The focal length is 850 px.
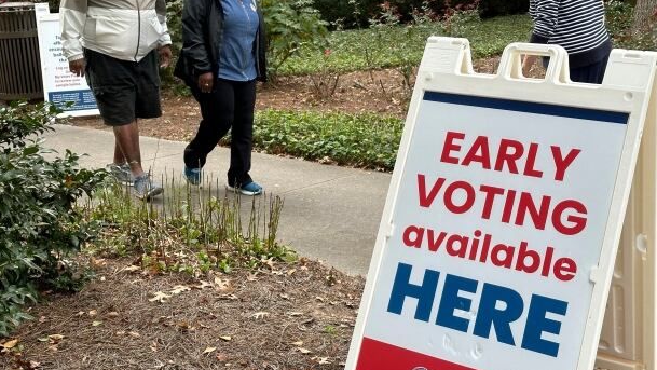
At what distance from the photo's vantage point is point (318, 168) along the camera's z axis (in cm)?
704

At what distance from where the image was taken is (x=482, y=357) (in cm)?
261

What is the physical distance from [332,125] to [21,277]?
16.3ft

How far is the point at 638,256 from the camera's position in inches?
107

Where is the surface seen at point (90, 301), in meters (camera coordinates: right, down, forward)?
(-1.10, 0.54, 3.95)

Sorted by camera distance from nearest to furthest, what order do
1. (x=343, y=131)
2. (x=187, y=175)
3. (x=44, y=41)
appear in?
(x=187, y=175), (x=343, y=131), (x=44, y=41)

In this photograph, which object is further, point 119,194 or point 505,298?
point 119,194

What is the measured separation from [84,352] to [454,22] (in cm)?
836

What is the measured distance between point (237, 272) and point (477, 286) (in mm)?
1923

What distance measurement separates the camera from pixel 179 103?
35.0 feet

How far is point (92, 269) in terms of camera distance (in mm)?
4263

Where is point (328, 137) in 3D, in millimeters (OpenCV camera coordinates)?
(0, -428, 7700)

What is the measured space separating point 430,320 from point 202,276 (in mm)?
1806

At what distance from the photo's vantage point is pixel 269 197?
19.9 ft

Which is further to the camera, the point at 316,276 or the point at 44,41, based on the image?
the point at 44,41

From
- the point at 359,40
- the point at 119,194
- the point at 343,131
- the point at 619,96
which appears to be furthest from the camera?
the point at 359,40

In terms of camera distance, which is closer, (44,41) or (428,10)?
(44,41)

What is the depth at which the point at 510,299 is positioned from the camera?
260 centimetres

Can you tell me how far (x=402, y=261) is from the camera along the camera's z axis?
9.26ft

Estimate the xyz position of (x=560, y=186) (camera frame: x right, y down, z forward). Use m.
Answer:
(0.70, 0.00, 2.60)

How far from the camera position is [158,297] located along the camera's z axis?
3.96m

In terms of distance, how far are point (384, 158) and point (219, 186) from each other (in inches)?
54.6

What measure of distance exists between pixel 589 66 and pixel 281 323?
9.93ft
